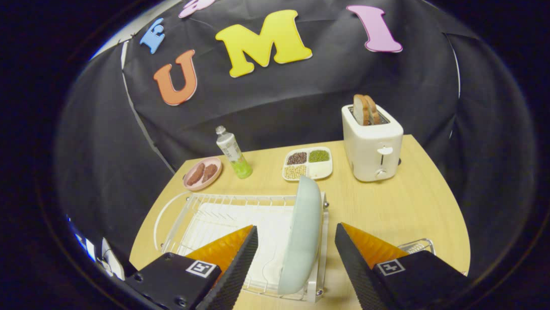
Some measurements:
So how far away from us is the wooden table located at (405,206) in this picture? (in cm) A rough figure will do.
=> About 28 centimetres from the camera.
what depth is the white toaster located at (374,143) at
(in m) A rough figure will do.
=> It's 0.31 metres away.
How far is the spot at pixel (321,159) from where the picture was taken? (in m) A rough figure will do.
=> 0.52 metres from the camera.
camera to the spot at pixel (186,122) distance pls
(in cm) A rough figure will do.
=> Depth: 72 centimetres.
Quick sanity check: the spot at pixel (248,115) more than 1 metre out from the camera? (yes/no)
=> no
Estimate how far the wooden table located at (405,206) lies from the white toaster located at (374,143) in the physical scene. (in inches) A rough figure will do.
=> approx 8 inches
